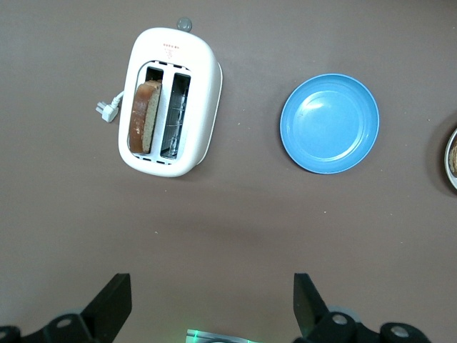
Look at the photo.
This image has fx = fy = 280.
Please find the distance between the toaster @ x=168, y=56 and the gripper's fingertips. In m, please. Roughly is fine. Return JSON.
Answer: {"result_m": 0.34}
